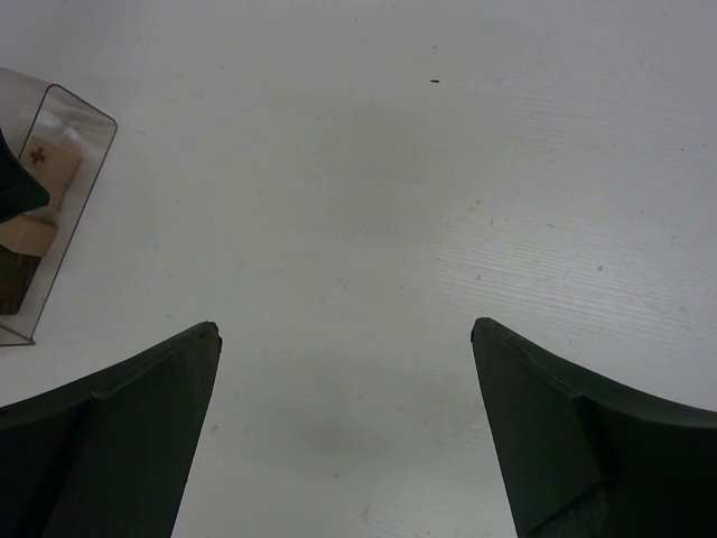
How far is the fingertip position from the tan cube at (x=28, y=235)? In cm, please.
38.1
